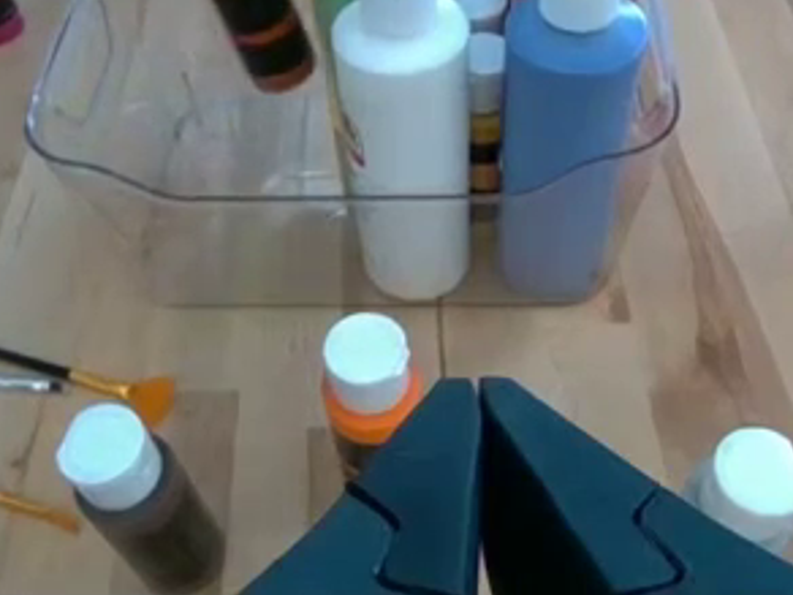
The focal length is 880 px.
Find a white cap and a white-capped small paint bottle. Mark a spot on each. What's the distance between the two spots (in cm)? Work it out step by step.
White cap: pixel (107, 455), depth ≈ 26.1 cm
White-capped small paint bottle: pixel (748, 487), depth ≈ 24.4 cm
Offset across the image ≈ 18.5 cm
Depth offset = 26.1 - 24.4 = 1.7 cm
Total distance = √(offset across the image² + depth offset²) = √(18.5² + 1.7²) = 18.6 cm
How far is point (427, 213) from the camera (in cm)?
34.4
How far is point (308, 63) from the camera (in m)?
0.404
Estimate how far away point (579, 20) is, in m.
0.288
